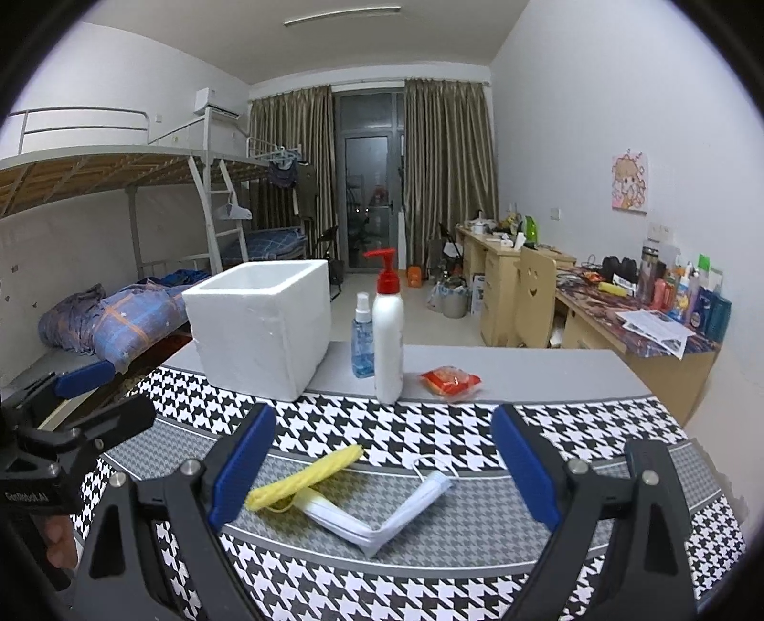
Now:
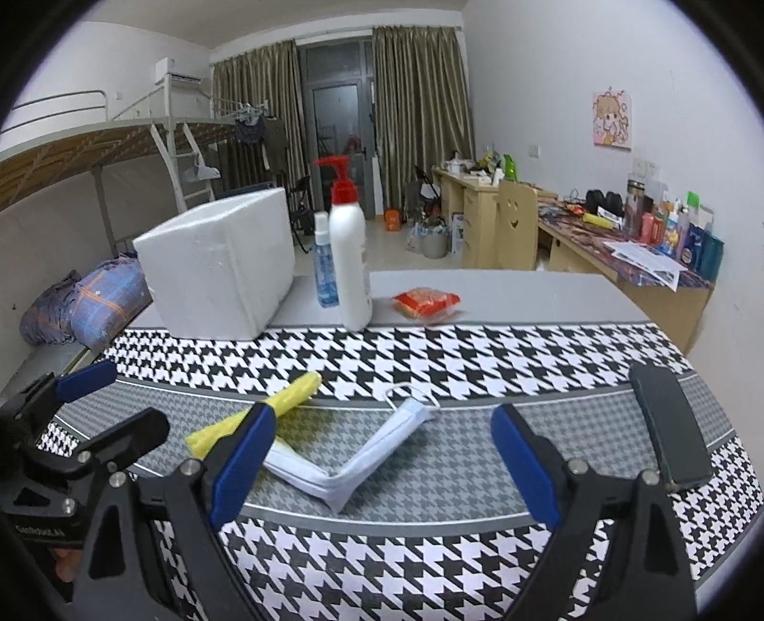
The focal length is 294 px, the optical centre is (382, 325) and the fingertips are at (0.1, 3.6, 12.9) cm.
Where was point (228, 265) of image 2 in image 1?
[278, 335]
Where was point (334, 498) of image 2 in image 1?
[372, 546]
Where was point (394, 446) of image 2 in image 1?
[422, 509]
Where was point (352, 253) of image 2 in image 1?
[392, 339]
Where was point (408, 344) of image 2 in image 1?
[433, 419]
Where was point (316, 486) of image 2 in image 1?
[359, 536]
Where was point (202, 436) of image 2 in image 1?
[264, 493]
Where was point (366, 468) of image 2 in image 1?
[400, 524]
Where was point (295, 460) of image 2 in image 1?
[338, 514]
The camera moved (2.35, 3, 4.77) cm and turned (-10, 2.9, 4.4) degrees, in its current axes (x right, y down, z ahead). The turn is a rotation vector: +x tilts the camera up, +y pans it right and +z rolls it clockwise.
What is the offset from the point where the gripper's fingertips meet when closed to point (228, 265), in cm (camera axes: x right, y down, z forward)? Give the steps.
Same point in image 1: (278, 335)
Lens distortion: too large to triangulate
Depth by eye ≈ 28.0 cm
Right of the camera ≈ -16.6 cm
Down from the camera ≈ -6.5 cm
From the fingertips = (right, down, depth) - fingertips = (-16.6, -6.5, 28.0) - (0.1, 3.6, 12.9) = (-16.7, -10.1, 15.1) cm
Would the fingertips close on that exact spot? no
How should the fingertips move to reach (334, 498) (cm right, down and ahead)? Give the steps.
Same point in image 1: (372, 546)
Lens distortion: too large to triangulate
Depth by eye ≈ 15.0 cm
Right of the camera ≈ -2.9 cm
Down from the camera ≈ 10.2 cm
From the fingertips = (right, down, depth) - fingertips = (-2.9, 10.2, 15.0) - (0.1, 3.6, 12.9) = (-3.0, 6.6, 2.1) cm
Would the fingertips close on that exact spot? no
